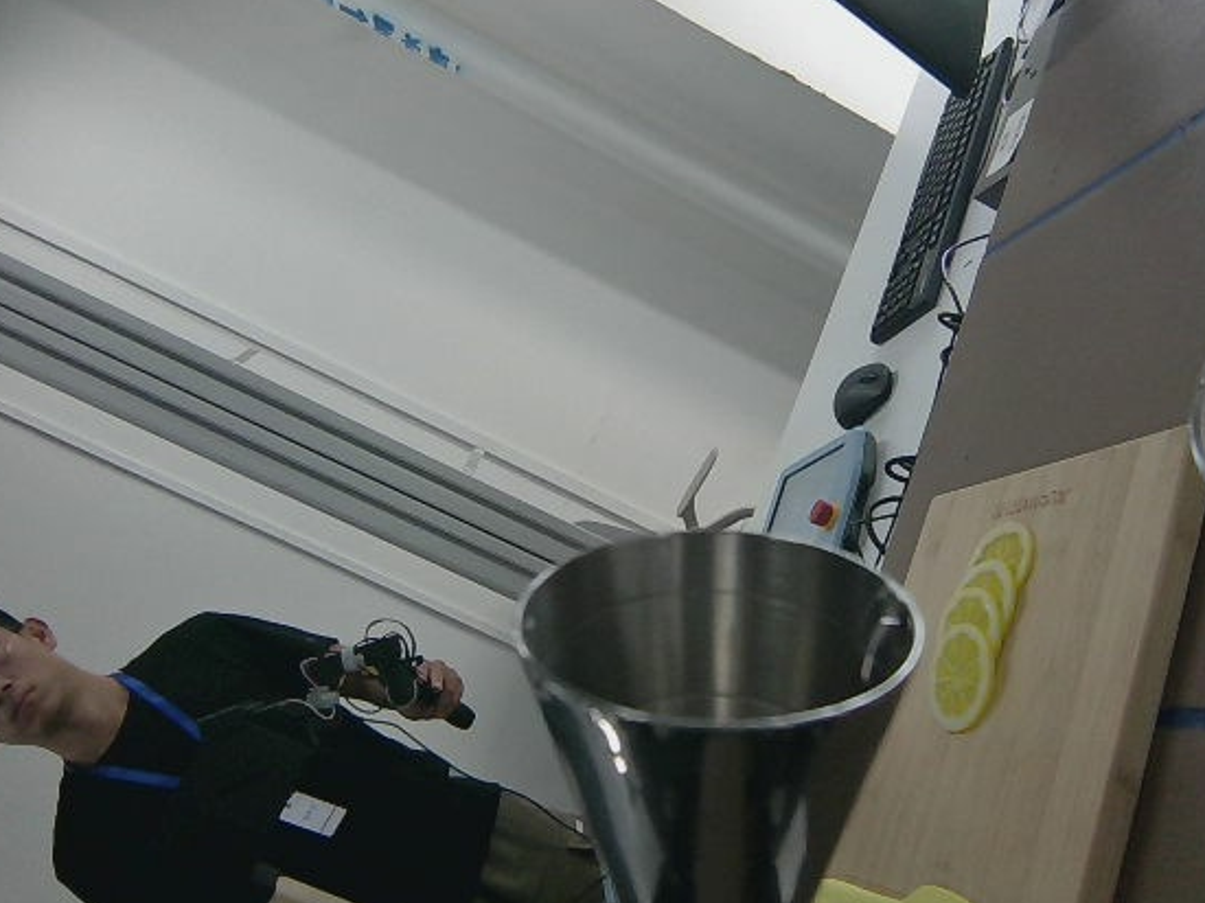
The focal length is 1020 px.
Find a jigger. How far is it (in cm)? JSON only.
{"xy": [715, 739], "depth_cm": 13.7}
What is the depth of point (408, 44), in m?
2.592
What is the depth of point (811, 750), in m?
0.139
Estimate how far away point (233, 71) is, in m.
2.796
